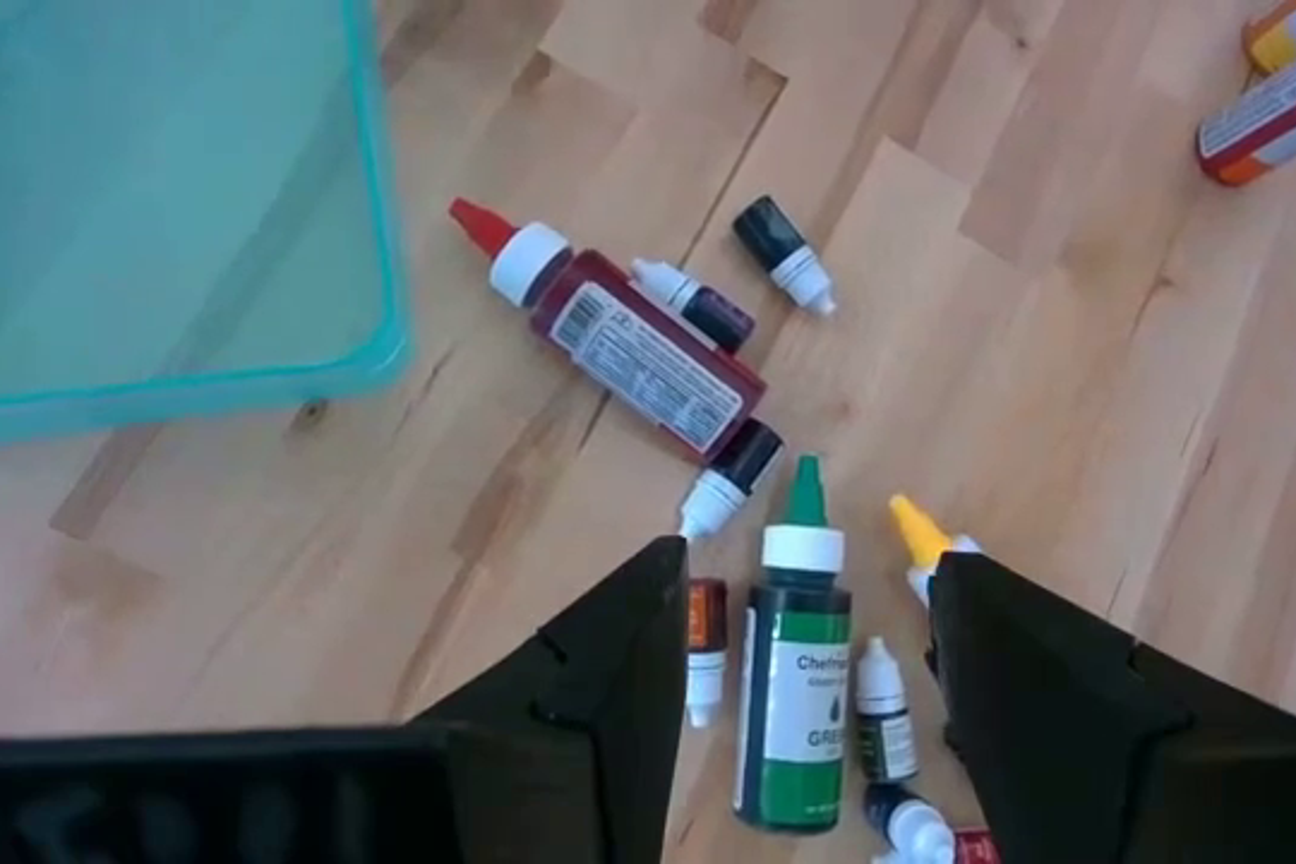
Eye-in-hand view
the red bottle at (642, 356)_width ... 0.031 m.
length estimate for the red bottle at (642, 356) ... 0.121 m.
the green bottle at (786, 800) → the translucent teal tray at (190, 291) length ... 0.254 m.
depth reading for the red bottle at (642, 356) ... 0.249 m.
